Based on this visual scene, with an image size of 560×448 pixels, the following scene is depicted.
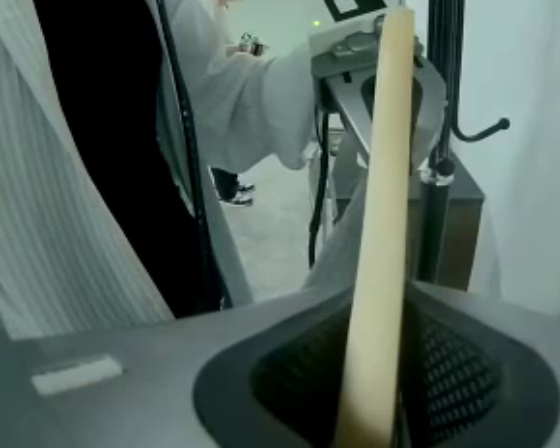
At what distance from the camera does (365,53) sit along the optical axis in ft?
0.68

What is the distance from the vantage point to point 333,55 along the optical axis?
21.9 centimetres

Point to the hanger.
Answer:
[383,252]

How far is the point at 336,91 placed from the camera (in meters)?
0.21

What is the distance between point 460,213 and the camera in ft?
2.25
